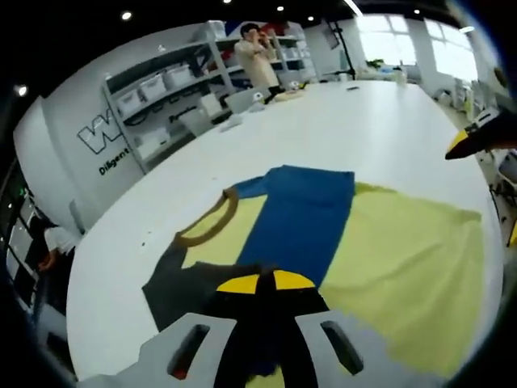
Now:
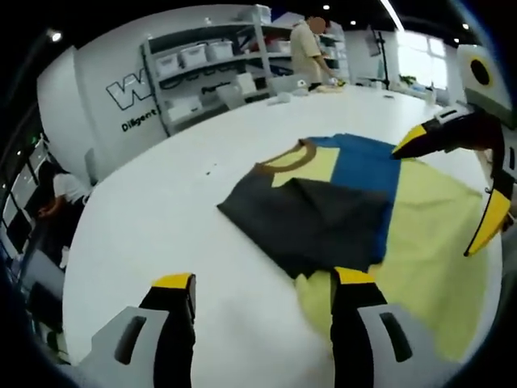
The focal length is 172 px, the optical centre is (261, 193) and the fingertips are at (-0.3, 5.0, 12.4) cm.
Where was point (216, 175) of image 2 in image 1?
[148, 246]
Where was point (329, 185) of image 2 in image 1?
[229, 270]
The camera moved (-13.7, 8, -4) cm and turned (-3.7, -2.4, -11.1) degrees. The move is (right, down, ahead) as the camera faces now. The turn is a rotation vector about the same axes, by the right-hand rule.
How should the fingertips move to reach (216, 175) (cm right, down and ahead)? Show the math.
In image 1: (148, 246)
Lens distortion: too large to triangulate
Depth by eye ≈ 32.9 cm
Right of the camera ≈ -8.9 cm
Down from the camera ≈ -3.5 cm
From the fingertips = (right, down, depth) - fingertips = (-8.9, -3.5, 32.9) - (-0.3, 5.0, 12.4) = (-8.6, -8.5, 20.5) cm
Would the fingertips close on that exact spot? no
